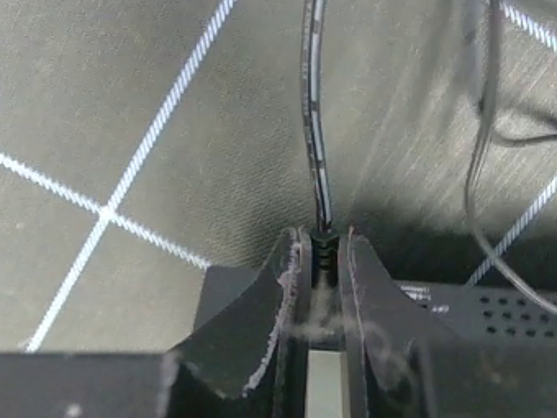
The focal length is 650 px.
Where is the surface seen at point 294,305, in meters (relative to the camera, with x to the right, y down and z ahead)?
(0.003, 0.015, 0.101)

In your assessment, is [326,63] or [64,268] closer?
[326,63]

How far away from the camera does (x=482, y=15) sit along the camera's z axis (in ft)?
0.519

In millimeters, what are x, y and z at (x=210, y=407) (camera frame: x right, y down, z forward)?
(-4, 12, 41)

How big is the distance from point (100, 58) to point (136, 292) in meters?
0.072

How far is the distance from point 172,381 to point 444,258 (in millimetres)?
166

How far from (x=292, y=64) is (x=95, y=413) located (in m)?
0.143

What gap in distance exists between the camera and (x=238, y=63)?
0.168 meters

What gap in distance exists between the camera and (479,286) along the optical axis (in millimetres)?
194

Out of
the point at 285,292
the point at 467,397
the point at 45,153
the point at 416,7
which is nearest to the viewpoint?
the point at 467,397

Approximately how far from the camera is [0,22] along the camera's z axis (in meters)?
0.168

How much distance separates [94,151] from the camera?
182 mm

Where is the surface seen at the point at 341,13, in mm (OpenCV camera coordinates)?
(16, -50, 160)

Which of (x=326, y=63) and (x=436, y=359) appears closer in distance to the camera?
(x=436, y=359)

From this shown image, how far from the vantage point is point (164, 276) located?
7.84 inches

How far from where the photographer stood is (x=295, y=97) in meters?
0.171

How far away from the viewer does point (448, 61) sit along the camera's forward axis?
164mm

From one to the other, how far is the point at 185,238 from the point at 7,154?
5.4cm

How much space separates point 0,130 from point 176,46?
5.5 cm

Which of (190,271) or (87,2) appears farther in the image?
(190,271)

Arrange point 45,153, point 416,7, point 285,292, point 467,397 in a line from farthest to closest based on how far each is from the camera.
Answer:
1. point 45,153
2. point 416,7
3. point 285,292
4. point 467,397

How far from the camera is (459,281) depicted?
0.194m
